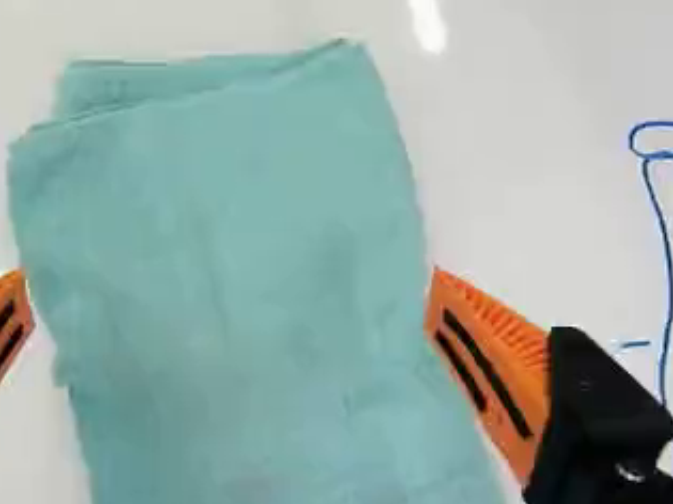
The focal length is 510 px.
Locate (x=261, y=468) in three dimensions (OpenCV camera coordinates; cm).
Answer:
(-3.1, 8.4, 21.1)

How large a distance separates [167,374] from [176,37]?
0.18m

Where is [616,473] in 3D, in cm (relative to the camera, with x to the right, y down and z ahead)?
(5.4, 4.3, 12.4)

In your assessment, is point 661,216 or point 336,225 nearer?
point 336,225

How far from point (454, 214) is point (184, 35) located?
0.559 ft

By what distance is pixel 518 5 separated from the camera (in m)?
0.29

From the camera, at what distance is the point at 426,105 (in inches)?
10.81

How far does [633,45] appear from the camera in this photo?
11.79 inches

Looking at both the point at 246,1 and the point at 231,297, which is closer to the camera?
the point at 231,297

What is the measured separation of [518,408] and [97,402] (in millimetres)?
160

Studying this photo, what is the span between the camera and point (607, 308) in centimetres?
26.8

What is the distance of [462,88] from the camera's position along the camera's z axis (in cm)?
27.9

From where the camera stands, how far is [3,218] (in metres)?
0.23

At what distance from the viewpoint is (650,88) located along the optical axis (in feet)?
0.97

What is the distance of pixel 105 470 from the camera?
20.7cm

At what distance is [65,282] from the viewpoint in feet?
0.71

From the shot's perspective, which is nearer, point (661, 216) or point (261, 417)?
point (261, 417)

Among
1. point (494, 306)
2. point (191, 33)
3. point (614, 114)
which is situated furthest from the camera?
point (614, 114)

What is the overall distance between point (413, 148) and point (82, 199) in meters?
0.17

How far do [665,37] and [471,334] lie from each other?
23.8cm

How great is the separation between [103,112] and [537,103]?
8.75 inches

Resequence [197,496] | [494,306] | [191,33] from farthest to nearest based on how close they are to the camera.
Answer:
[191,33] > [197,496] > [494,306]

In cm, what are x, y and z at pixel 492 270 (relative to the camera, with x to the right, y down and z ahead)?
(6.9, 0.7, 26.3)
